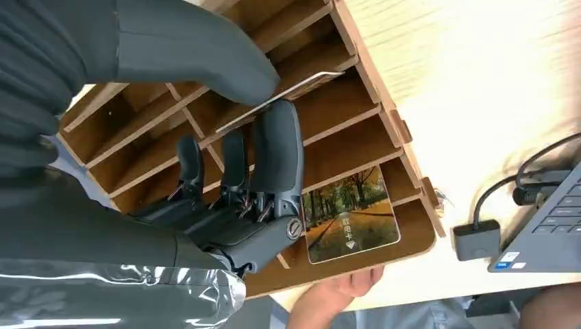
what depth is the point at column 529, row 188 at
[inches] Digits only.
12.3

